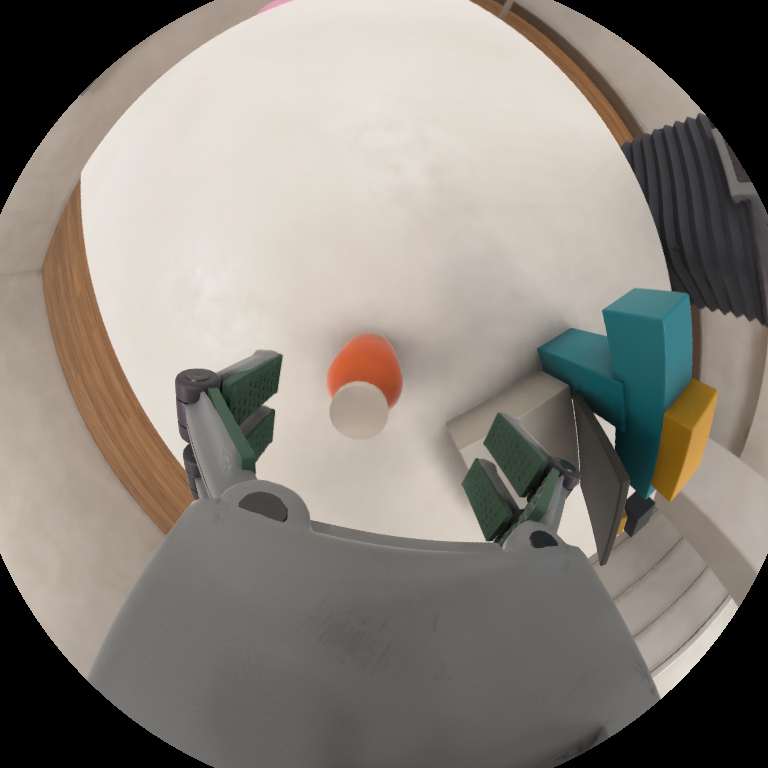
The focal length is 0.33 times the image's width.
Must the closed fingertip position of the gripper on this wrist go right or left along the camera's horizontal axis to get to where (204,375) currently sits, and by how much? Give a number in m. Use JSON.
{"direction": "left", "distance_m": 0.056}

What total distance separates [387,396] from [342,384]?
0.030m

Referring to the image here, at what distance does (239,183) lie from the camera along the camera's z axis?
186 mm

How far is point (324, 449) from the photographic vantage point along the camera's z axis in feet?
0.940

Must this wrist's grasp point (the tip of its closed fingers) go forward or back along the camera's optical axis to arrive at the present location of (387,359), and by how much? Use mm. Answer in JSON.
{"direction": "forward", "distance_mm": 45}

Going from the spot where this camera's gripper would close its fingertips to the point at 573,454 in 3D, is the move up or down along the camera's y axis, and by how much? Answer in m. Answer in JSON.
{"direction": "down", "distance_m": 0.059}

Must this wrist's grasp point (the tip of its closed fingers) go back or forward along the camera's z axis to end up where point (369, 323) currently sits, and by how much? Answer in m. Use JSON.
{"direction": "forward", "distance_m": 0.115}

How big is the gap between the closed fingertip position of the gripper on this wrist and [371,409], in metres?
0.013

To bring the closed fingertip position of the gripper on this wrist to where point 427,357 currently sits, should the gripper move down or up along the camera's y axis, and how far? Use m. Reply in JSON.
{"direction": "up", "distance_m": 0.050}

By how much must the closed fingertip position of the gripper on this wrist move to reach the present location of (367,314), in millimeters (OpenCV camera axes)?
(-15, -91, 112)

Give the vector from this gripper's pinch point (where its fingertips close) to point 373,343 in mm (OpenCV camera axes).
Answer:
(-7, -54, 62)

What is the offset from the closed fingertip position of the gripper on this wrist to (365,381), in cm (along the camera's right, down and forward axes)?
(-1.0, -2.5, 2.0)

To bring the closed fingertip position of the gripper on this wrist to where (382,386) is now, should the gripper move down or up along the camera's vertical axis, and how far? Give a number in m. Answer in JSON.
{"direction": "up", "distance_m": 0.021}

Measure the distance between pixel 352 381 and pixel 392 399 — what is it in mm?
36

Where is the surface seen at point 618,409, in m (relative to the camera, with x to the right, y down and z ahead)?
(0.188, 0.020, 0.140)

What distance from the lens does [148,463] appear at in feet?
4.279

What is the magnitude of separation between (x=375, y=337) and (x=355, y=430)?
10.9 cm

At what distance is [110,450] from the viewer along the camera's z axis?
1291 millimetres

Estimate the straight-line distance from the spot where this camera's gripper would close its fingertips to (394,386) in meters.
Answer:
0.049

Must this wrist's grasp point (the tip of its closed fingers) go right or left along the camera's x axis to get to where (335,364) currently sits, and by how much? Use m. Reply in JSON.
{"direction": "left", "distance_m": 0.033}
